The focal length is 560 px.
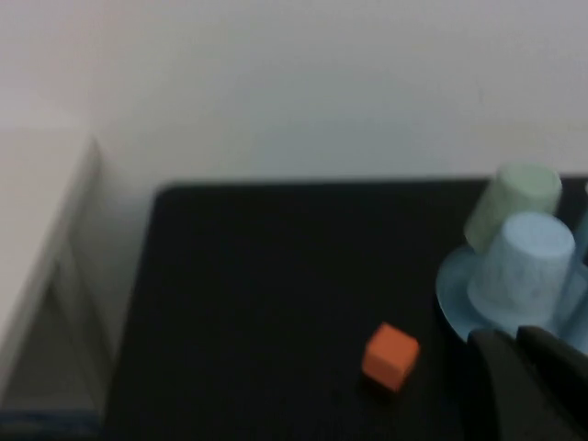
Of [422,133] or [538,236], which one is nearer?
[538,236]

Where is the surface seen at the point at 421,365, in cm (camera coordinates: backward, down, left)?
(-49.6, 12.4, -11.1)

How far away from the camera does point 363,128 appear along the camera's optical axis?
2.112 feet

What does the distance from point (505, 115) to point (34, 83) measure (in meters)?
0.515

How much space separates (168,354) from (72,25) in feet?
1.089

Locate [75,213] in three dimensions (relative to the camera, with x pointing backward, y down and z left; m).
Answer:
(-0.575, -0.012, 0.225)

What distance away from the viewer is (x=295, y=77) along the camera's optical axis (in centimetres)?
59.7

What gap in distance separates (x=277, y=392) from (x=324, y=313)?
0.096 m

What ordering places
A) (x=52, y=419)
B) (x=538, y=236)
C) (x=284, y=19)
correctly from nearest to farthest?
(x=538, y=236), (x=284, y=19), (x=52, y=419)

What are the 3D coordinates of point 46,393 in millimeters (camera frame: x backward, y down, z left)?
(-944, 282, 418)

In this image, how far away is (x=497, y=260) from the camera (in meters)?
0.463

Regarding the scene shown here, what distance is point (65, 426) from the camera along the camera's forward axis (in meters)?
1.024

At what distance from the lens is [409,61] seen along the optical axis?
588 mm

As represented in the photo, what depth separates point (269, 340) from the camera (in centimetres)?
51.0

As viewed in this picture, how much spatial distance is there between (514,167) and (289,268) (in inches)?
9.31

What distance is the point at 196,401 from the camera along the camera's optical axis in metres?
0.462

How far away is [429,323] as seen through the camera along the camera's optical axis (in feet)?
1.744

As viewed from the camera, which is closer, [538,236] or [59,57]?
[538,236]

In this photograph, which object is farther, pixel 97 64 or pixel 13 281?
pixel 97 64

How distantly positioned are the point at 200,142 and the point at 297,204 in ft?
0.435

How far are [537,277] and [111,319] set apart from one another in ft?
2.065

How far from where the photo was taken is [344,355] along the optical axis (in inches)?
19.70

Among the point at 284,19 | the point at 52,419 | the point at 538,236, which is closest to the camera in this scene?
the point at 538,236
